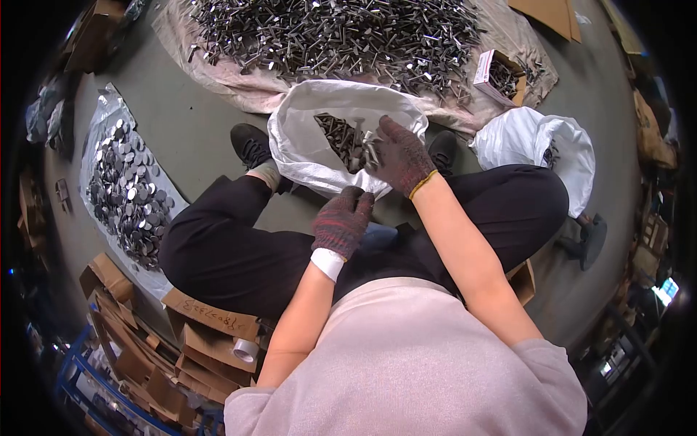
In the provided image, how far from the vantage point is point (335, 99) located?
34.4 cm

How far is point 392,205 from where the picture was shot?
62.9 centimetres

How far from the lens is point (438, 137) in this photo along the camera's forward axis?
1.808 feet

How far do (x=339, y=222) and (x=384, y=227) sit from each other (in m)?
0.21

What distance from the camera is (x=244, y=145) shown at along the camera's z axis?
517 millimetres

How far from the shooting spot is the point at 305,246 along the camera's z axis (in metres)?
0.38

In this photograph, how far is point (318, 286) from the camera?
318mm

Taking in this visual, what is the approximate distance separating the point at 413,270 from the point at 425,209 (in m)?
0.11

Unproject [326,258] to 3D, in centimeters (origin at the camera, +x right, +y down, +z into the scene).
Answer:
(-3.8, 5.4, 32.1)

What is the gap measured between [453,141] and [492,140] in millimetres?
131

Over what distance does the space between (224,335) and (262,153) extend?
0.68 m

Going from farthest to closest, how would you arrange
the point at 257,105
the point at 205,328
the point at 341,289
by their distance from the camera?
the point at 205,328
the point at 257,105
the point at 341,289

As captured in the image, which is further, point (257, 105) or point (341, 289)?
point (257, 105)

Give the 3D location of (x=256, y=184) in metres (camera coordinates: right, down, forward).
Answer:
(-0.196, -0.075, 0.421)

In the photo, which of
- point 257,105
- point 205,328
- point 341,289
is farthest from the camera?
point 205,328

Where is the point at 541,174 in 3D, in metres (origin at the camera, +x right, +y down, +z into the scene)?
(0.295, -0.072, 0.247)

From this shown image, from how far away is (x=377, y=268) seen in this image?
14.52 inches

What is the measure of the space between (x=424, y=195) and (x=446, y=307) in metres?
0.16

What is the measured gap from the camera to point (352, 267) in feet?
1.22

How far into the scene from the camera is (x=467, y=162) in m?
0.61

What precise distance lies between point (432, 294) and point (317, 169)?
0.918 ft
